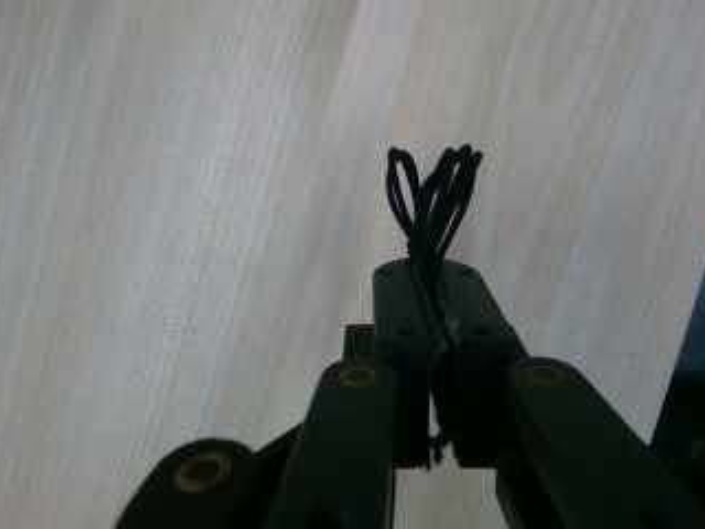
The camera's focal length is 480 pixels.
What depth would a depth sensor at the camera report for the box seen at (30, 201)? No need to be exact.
box not visible
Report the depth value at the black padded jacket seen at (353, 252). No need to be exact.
not in frame
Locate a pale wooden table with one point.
(137, 221)
